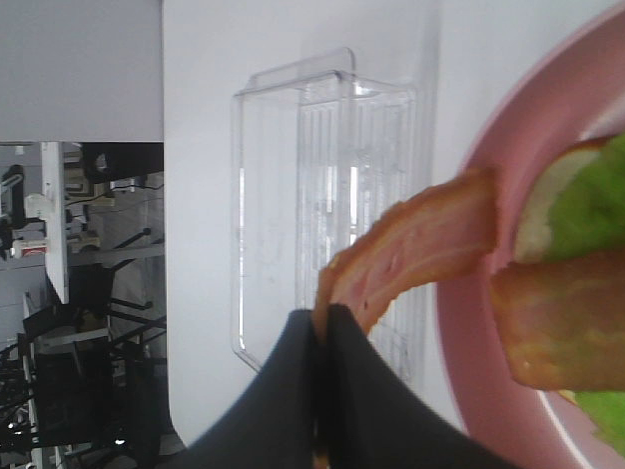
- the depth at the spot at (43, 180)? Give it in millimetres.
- It's 2210mm away.
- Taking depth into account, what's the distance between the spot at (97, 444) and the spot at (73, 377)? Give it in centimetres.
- ~40.2cm
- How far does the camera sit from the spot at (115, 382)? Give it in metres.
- The spot at (115, 382) sits about 2.344m away.
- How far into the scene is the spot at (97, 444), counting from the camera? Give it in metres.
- It's about 2.418m away.
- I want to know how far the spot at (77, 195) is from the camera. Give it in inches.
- It's 137.1in away.
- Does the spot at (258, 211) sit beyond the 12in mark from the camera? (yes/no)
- Yes.
